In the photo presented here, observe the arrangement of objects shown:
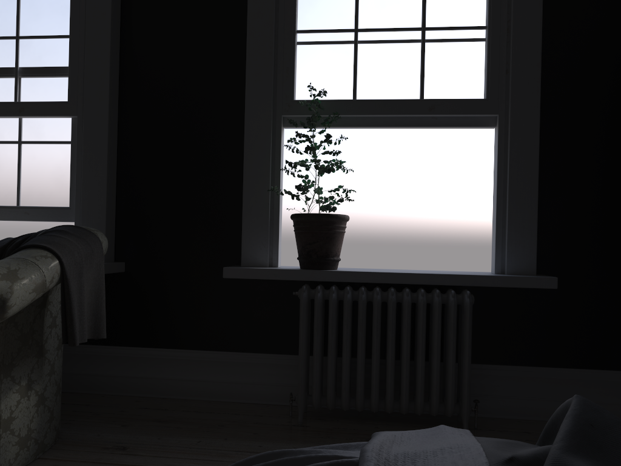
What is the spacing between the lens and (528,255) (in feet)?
10.8

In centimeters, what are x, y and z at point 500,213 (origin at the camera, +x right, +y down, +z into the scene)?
(118, -19, 333)

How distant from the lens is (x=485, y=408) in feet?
11.2

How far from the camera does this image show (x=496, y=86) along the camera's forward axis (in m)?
3.34

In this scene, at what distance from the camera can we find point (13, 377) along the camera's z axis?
7.79ft

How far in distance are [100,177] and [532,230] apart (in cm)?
280

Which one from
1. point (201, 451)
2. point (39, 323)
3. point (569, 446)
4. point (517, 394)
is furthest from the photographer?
point (517, 394)

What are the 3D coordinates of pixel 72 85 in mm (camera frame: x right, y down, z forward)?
(-1621, -1079, 3662)

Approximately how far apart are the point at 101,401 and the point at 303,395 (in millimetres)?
1383

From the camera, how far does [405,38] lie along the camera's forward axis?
3.43 metres

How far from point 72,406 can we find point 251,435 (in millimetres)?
1272

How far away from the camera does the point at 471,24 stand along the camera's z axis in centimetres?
338

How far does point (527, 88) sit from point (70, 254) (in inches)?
108

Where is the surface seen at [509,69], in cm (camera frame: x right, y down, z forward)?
(123, -108, 333)

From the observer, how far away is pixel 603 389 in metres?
3.34

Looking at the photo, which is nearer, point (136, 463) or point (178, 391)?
point (136, 463)

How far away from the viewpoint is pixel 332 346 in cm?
317

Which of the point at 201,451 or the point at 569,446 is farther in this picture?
the point at 201,451

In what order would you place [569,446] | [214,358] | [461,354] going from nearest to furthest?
1. [569,446]
2. [461,354]
3. [214,358]

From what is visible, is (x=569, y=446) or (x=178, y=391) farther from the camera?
(x=178, y=391)

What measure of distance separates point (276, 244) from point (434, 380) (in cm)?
128

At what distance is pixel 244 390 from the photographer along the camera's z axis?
358 cm

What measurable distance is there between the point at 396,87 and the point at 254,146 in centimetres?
99
